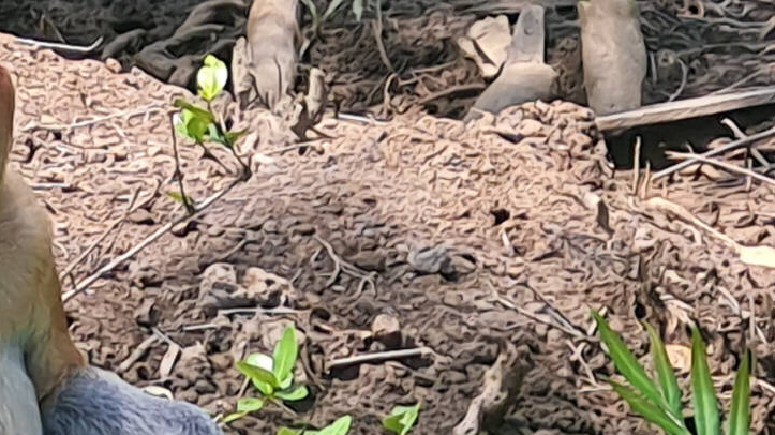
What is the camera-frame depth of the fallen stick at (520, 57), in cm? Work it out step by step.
Edge pixels: (530, 5), (471, 119)
Physical size parallel to the image plane ~ 42.4 cm
Apparent size = sqrt((530 - 471)**2 + (119 - 5)**2) = 128 px
Focal length ~ 4300 px
Distance = focal length * physical size / apparent size = 4300 * 42.4 / 128 = 1424.4 cm
